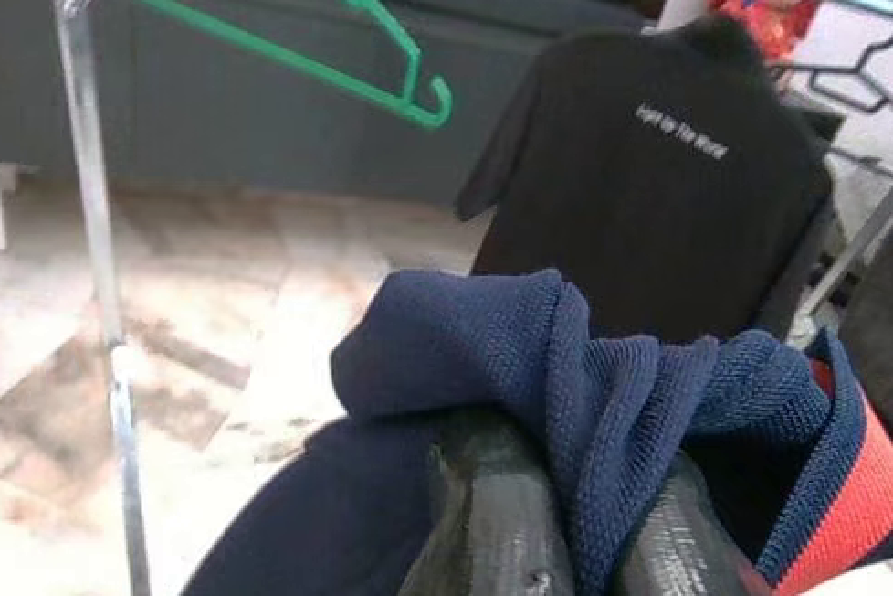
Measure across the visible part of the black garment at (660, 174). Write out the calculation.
Real size ≈ 39.0 cm
Opposite edges: (513, 100), (815, 253)
Size in pixels = √((815 - 513)² + (253 - 100)²) = 339 px
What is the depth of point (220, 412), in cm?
109.2
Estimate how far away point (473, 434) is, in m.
0.079
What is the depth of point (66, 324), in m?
1.143
